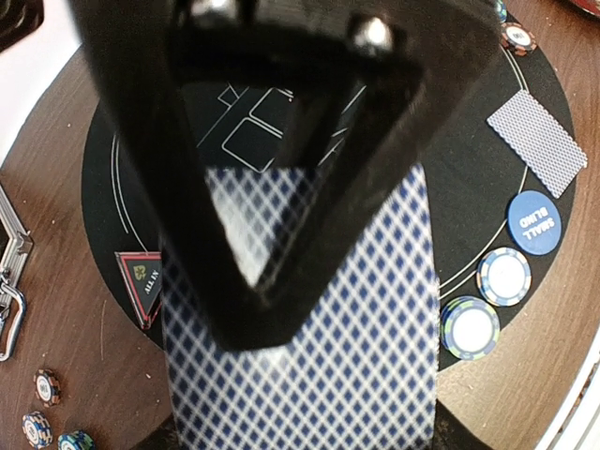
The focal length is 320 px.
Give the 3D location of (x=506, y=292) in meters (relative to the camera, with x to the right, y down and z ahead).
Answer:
(0.134, 0.039, 0.182)

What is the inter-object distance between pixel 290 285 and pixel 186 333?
2.5 centimetres

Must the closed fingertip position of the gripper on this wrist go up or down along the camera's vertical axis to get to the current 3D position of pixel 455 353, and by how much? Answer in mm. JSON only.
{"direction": "down", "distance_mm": 23}

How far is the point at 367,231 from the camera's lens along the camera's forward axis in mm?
64

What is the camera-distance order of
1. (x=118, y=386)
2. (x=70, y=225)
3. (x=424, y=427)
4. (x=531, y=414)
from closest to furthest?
(x=424, y=427), (x=531, y=414), (x=118, y=386), (x=70, y=225)

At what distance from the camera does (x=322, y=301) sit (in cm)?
6.2

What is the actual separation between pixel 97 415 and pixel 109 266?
5.64 inches

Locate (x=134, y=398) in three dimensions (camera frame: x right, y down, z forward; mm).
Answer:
(-146, 138, 213)

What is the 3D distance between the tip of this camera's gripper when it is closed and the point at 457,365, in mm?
141

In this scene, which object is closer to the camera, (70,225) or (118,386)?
(118,386)

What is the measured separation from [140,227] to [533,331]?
31.9 centimetres

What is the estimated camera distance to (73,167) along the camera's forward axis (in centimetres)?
27.5

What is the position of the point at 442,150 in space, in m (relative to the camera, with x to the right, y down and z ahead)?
(0.100, -0.062, 0.215)

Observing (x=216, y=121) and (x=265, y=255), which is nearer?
(x=265, y=255)

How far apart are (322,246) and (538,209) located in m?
0.22

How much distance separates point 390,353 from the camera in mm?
61

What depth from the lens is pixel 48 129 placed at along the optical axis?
0.30m

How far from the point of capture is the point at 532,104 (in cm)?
21.1

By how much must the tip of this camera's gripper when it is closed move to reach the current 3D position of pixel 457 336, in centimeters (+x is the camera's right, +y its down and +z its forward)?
(9.4, 1.2, 8.6)

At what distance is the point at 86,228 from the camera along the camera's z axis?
0.25 m

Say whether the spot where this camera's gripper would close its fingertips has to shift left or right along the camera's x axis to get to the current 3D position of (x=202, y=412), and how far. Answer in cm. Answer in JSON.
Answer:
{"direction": "left", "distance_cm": 2.4}

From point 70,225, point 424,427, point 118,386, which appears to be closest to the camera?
point 424,427

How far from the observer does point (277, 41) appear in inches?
1.48

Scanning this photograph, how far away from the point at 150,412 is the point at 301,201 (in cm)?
24.7

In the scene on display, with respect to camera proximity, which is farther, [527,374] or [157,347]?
[157,347]

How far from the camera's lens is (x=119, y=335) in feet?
0.74

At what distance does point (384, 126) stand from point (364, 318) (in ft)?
0.12
